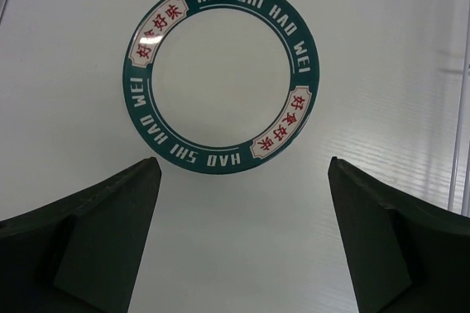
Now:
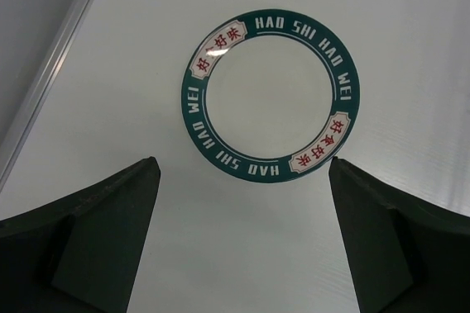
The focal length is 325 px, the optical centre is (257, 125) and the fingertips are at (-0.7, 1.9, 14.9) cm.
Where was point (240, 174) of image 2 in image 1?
[198, 168]
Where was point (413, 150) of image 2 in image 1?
[383, 118]
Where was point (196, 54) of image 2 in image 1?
[134, 40]
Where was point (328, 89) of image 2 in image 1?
[285, 62]
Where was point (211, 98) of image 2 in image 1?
[158, 87]
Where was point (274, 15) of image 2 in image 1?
out of view
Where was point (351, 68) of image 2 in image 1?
[306, 35]
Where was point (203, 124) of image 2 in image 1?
[152, 117]
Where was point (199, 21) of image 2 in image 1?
[133, 1]
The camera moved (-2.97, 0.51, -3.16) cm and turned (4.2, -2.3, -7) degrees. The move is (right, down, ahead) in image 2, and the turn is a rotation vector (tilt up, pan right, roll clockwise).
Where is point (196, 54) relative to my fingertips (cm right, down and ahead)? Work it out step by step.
In image 1: (134, 40)
Lens distortion: small
With the camera's turn undone = (134, 40) rotated by (-4.2, 2.3, 7) degrees = (160, 53)
Shift in x = 160 - 196 = -36 px
Pixels from centre = 160 - 257 = -97 px
Depth = (focal length · move right - pixels from centre · move ahead) / shift = (325 · (-2.97) - (-97) · (-3.16)) / (-36) = (-965.25 - 306.52) / (-36) = -1271.77 / (-36) = 35.3 cm
Right of the camera = (x - centre x) · depth / focal length = (196 - 257) · 35.3 / 325 = -6.6 cm
Down from the camera = (y - centre y) · depth / focal length = (54 - 125) · 35.3 / 325 = -7.7 cm
Offset = (right, down, depth) - fingertips = (-6.6, -7.7, 35.3) - (-0.7, 1.9, 14.9) = (-5.9, -9.6, 20.4) cm
Between the fingers? no
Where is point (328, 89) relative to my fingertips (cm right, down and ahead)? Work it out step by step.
In image 1: (285, 62)
Lens distortion: small
With the camera's turn undone = (285, 62) rotated by (-4.2, 2.3, 7) degrees = (304, 91)
Shift in x = 304 - 328 = -24 px
Pixels from centre = 304 - 257 = 47 px
Depth = (focal length · move right - pixels from centre · move ahead) / shift = (325 · (-2.97) - 47 · (-3.16)) / (-24) = (-965.25 - (-148.52)) / (-24) = -816.73 / (-24) = 34.0 cm
Right of the camera = (x - centre x) · depth / focal length = (328 - 257) · 34.0 / 325 = 7.4 cm
Down from the camera = (y - centre y) · depth / focal length = (89 - 125) · 34.0 / 325 = -3.8 cm
Offset = (right, down, depth) - fingertips = (7.4, -3.8, 34.0) - (-0.7, 1.9, 14.9) = (8.1, -5.7, 19.1) cm
Between the fingers? no
